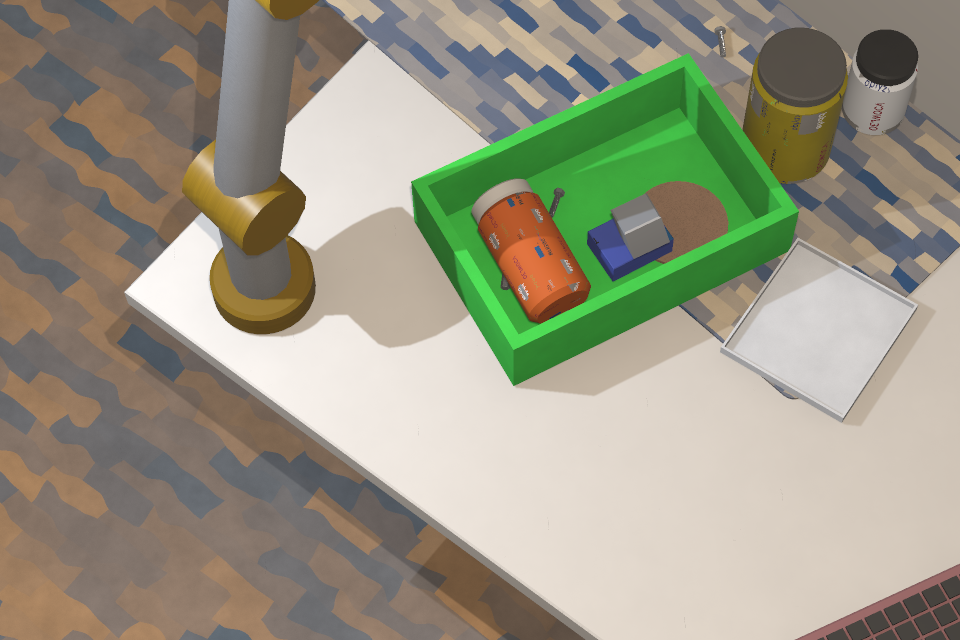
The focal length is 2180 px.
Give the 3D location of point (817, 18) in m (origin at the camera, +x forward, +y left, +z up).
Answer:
(2.673, -0.413, 0.369)

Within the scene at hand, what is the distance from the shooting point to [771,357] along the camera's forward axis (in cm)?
202.5

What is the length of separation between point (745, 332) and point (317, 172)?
44.5cm

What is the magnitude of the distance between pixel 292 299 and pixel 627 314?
311 mm

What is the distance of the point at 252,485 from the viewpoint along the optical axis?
2978 millimetres

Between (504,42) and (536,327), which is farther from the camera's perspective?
(504,42)

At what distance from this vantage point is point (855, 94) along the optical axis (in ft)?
6.867

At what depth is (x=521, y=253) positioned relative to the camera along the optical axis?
200.5cm

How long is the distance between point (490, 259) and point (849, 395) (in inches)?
14.19

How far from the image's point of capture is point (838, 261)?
2062 millimetres

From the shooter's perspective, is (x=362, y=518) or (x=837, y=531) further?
(x=362, y=518)

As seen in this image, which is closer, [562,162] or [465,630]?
[562,162]

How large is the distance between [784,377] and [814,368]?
3.0cm

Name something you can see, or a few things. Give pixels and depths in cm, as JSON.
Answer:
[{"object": "jar", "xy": [796, 102], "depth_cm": 198.8}]

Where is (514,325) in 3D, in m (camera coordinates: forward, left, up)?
(2.045, -0.032, -0.005)

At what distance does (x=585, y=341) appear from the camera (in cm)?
201.6

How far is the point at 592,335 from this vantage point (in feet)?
6.604

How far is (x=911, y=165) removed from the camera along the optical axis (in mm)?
2122
